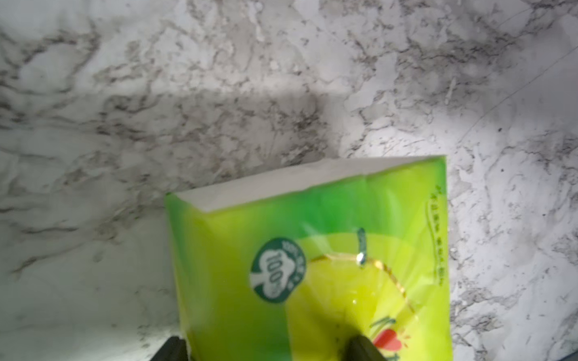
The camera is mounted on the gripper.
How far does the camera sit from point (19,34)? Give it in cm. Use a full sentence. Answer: Point (19,34) has a depth from the camera of 8.6 centimetres.
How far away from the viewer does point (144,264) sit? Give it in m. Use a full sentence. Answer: Point (144,264) appears at a camera distance of 0.108 metres.
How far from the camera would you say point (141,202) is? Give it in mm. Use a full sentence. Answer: The range from the camera to point (141,202) is 107 millimetres.
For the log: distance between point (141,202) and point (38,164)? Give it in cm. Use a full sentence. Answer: From point (141,202) to point (38,164) it is 3.7 centimetres.
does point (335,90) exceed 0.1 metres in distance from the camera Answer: yes
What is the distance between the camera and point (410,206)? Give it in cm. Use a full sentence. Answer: In camera coordinates, point (410,206) has a depth of 9.4 centimetres.
